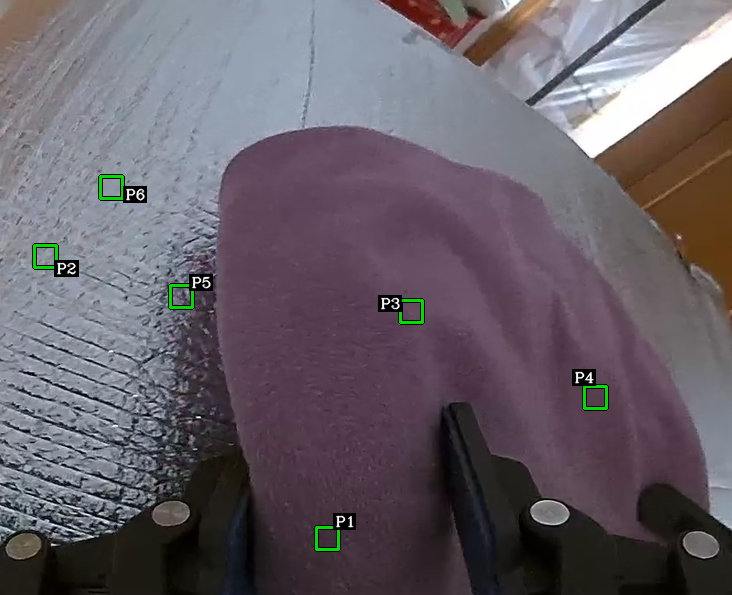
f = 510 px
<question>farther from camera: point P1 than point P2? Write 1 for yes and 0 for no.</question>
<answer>0</answer>
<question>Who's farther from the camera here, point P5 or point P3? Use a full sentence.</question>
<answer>Of point P5 and point P3, the more remote from the camera is point P5.</answer>
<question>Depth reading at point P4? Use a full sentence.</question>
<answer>The estimated depth of point P4 from the camera is 7.4 inches.</answer>
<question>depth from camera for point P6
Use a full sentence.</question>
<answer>Along the camera's viewing axis, point P6 is 5.7 inches out.</answer>
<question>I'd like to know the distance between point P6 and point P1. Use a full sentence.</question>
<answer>Going straight from point P6 to point P1 covers 4.8 inches.</answer>
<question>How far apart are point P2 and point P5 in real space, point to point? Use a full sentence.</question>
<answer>Taking depth into account, point P2 and point P5 are 1.7 inches apart.</answer>
